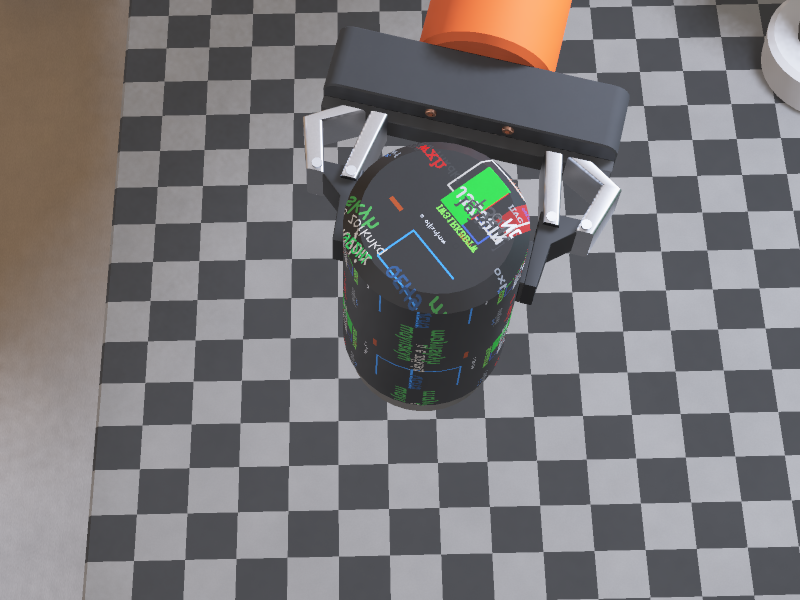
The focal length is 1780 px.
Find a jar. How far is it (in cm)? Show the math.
Pixel: (431, 272)
Opposite edges: (343, 276), (520, 276)
Size in the image = 520 - 343 = 177 px
Real size ≈ 7.2 cm
Depth = focal length × real size / size in the image = 1780 × 7.2 / 177 = 72.4 cm
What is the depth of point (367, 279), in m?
0.685
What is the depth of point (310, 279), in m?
1.162
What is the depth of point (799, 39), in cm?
122.0
